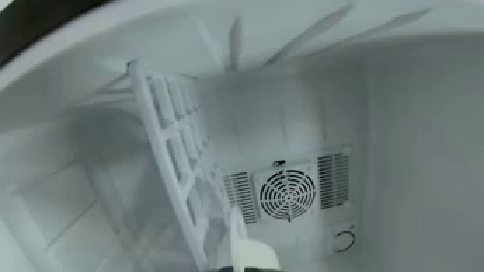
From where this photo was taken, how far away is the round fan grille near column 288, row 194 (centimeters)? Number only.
29.0
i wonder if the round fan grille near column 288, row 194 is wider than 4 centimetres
yes
